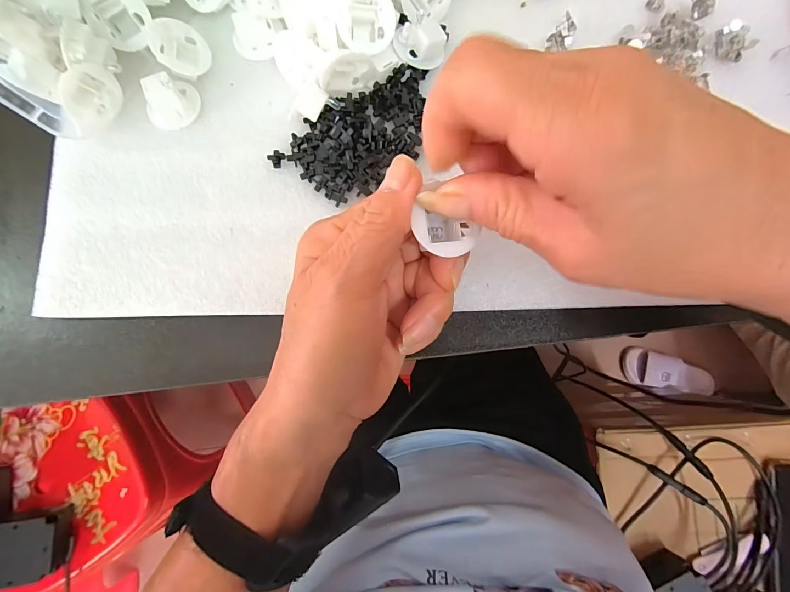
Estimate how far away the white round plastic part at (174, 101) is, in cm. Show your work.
Edge pixels: (145, 101), (201, 101)
Actual size ≈ 3.4 cm
Size in the image = 201 - 145 = 56 px
Focal length ≈ 360 px
Depth = focal length × actual size / size in the image = 360 × 3.4 / 56 = 21.9 cm
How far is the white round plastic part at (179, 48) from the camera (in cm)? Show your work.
Edge pixels: (148, 24), (208, 69)
Actual size ≈ 4.6 cm
Size in the image = √((208 - 148)² + (69 - 24)²) = 75 px
Depth = focal length × actual size / size in the image = 360 × 4.6 / 75 = 22.1 cm
